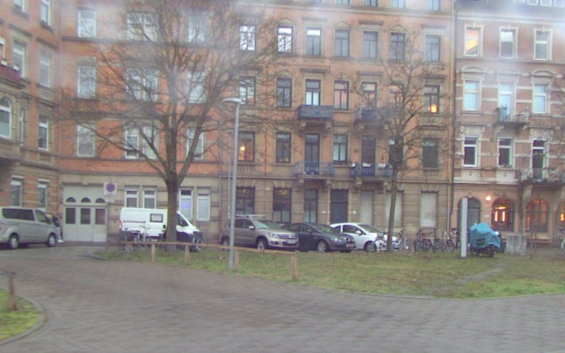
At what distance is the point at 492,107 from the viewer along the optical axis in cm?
4277

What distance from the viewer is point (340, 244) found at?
1011 inches

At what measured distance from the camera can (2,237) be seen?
25413 millimetres

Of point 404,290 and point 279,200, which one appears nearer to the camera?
point 404,290

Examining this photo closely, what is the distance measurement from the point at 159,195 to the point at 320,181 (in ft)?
35.1

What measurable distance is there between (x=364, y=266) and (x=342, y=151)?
73.0 ft

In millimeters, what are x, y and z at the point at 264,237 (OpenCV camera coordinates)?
(-781, 2572, 25313)

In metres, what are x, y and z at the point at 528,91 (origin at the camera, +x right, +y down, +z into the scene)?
(16.85, -5.54, 43.43)

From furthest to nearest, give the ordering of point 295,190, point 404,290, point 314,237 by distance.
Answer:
point 295,190, point 314,237, point 404,290

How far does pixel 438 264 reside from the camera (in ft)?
67.9

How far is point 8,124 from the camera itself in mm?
30322

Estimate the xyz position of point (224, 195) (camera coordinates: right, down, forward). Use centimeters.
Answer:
(-385, 121, 3818)

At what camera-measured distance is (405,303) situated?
1055 centimetres

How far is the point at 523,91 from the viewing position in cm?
4332

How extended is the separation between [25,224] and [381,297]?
21.1 metres

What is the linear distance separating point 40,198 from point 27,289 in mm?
26052

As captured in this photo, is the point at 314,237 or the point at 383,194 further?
the point at 383,194

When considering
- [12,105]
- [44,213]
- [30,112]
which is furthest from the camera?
[30,112]

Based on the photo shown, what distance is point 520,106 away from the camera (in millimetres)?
43163

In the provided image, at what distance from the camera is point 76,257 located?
21.0 metres

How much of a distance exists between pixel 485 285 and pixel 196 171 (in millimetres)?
25659

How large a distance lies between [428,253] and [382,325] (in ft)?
54.4
